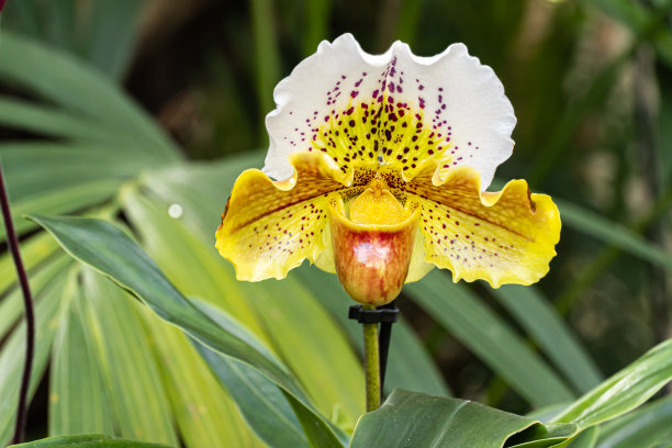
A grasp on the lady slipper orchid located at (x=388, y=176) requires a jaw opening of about 0.097 metres.
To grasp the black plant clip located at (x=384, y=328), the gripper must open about 0.015 metres.
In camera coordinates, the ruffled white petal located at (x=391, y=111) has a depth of 0.337 metres.
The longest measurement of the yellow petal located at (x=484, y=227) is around 0.051 metres.
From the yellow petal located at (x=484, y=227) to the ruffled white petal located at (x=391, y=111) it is 0.047 metres.
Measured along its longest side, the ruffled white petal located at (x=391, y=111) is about 0.074 metres.
